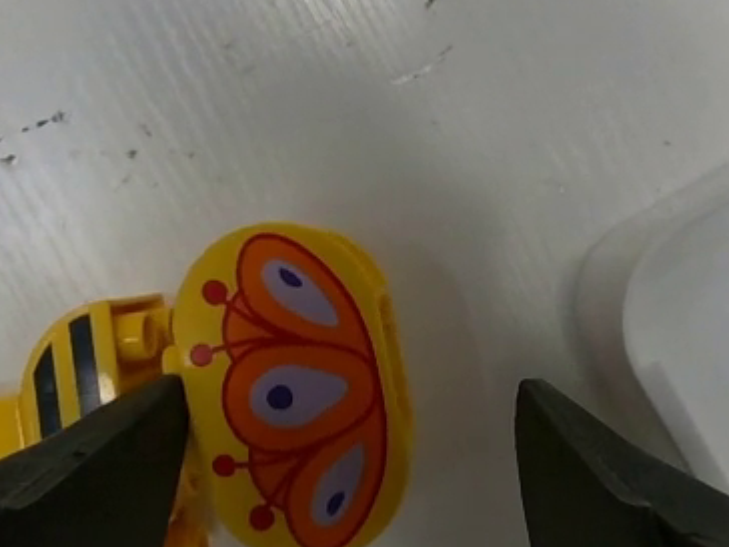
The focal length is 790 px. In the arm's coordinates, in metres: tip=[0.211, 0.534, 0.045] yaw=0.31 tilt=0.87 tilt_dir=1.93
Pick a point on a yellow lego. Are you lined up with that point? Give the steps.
Yellow lego: at (297, 391)
Where the gripper would land if lowered vertically: (347, 395)
Error right in the picture ≈ -0.008 m
Error up in the picture ≈ 0.001 m
Picture right, in the arm's axes = (cos(yaw), sin(yaw)) = (cos(0.31), sin(0.31)) = (0.952, 0.305)
Picture up, in the arm's axes = (-sin(yaw), cos(yaw)) = (-0.305, 0.952)
Move = error right × picture right + error up × picture up = -0.008 × (0.952, 0.305) + 0.001 × (-0.305, 0.952) = (-0.008, -0.001) m
New position = tip + move = (0.211, 0.534) + (-0.008, -0.001) = (0.203, 0.533) m
Distance to move = √((-0.008)² + (-0.001)²) = 0.008 m
Lined up (within 0.02 m)? 0.008 < 0.02, so yes
